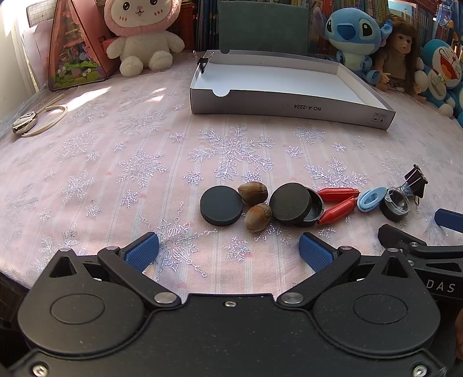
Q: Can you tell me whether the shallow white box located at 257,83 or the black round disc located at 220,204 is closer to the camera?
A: black round disc
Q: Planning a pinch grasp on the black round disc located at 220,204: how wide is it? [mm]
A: 33
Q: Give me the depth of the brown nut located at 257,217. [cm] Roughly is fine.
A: 15
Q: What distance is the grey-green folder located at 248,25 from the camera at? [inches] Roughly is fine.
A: 16
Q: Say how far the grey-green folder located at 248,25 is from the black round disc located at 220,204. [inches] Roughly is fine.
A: 18
